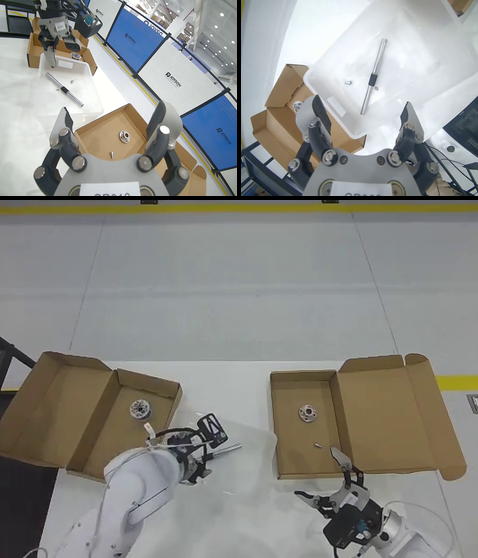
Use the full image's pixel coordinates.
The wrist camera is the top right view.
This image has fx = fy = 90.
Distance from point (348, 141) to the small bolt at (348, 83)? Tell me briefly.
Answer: Somewhere around 22.6 centimeters.
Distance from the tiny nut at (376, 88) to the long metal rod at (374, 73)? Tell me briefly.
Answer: Somewhere around 4.6 centimeters.
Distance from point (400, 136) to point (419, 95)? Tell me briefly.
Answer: Somewhere around 21.4 centimeters.
